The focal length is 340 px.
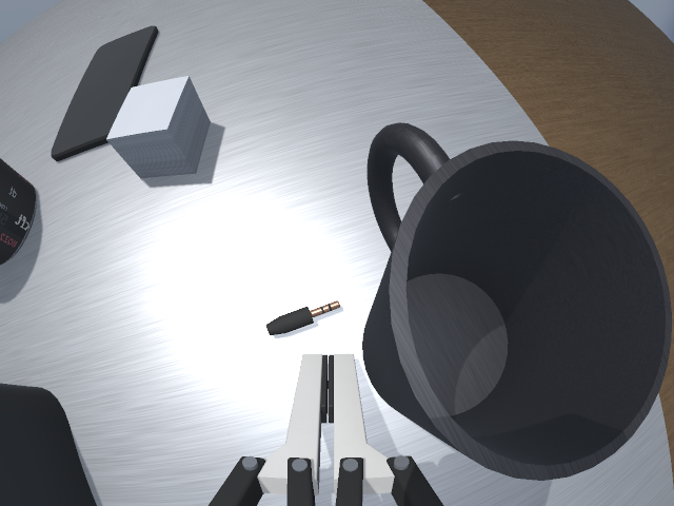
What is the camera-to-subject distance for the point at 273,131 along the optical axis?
196 millimetres

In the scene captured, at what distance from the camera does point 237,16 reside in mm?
254

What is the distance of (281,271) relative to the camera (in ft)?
0.539

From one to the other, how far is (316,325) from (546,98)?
1.775 meters

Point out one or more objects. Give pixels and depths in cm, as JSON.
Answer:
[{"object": "mug", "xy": [515, 305], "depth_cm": 13.4}, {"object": "cube", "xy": [161, 129], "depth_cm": 14.8}, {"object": "phone", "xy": [102, 93], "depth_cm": 21.5}, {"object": "plug", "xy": [298, 318], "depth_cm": 14.7}]

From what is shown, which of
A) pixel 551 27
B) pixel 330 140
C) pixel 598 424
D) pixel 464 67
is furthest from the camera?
pixel 551 27

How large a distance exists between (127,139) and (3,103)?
1.189ft

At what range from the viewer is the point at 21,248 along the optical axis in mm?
175

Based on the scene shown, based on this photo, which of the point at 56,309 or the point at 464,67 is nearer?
the point at 56,309

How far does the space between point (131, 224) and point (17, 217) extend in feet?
0.345

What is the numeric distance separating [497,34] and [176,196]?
6.932 feet

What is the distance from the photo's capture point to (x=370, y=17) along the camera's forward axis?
244mm

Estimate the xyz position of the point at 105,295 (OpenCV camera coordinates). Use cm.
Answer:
(-13.3, 2.5, 16.1)

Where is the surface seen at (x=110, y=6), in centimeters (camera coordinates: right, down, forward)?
(-31.9, -34.6, 30.7)

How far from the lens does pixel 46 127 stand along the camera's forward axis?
220 millimetres

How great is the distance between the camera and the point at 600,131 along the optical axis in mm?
1270

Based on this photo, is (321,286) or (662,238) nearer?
(321,286)

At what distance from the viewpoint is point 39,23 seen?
0.344 m
